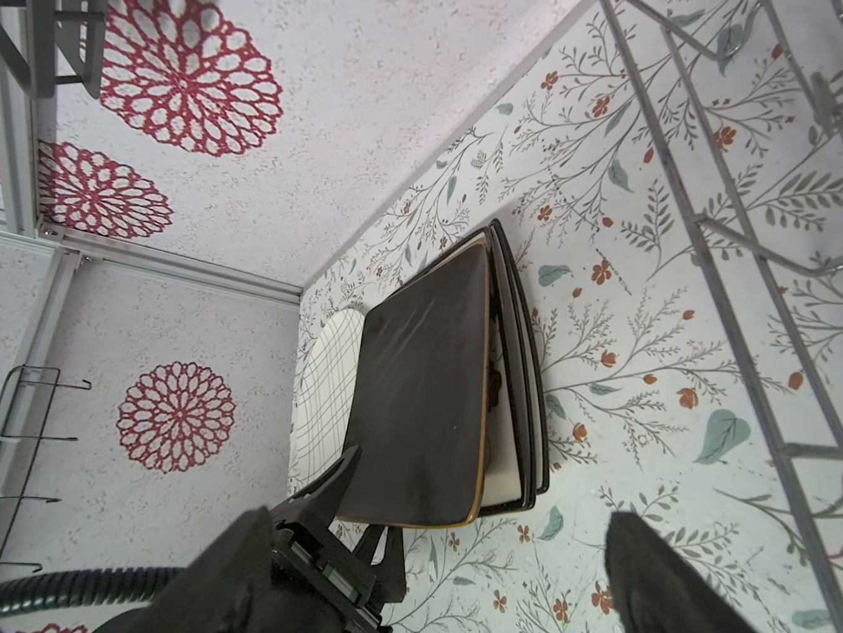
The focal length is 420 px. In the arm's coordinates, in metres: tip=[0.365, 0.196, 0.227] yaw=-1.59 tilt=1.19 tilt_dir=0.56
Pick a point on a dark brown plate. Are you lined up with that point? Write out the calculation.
Dark brown plate: pixel (424, 387)
Going straight down, the gripper lands at: (776, 513)
Error right in the picture ≈ -0.206 m
Error up in the picture ≈ 0.089 m
Picture right, in the arm's axes = (cos(yaw), sin(yaw)) = (cos(-1.59), sin(-1.59)) = (-0.019, -1.000)
Picture up, in the arm's axes = (-sin(yaw), cos(yaw)) = (1.000, -0.019)
Move = error right × picture right + error up × picture up = -0.206 × (-0.019, -1.000) + 0.089 × (1.000, -0.019) = (0.093, 0.204) m
Target = tip + move = (0.365, 0.196) + (0.093, 0.204) = (0.458, 0.400) m
Distance to move = √(0.093² + 0.204²) = 0.224 m
Lined up (within 0.02 m)? 0.224 ≥ 0.02, so no
